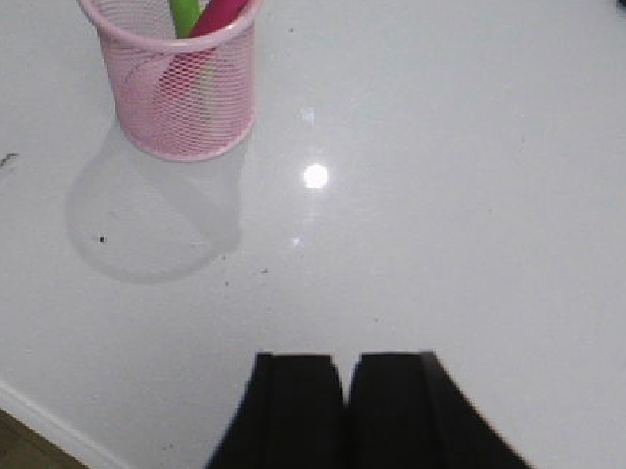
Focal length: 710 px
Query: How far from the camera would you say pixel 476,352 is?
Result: roughly 37 cm
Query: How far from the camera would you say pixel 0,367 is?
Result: roughly 35 cm
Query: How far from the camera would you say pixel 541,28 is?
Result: roughly 48 cm
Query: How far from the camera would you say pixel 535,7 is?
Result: roughly 49 cm
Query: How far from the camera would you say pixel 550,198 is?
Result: roughly 42 cm
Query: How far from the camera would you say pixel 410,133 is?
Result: roughly 43 cm
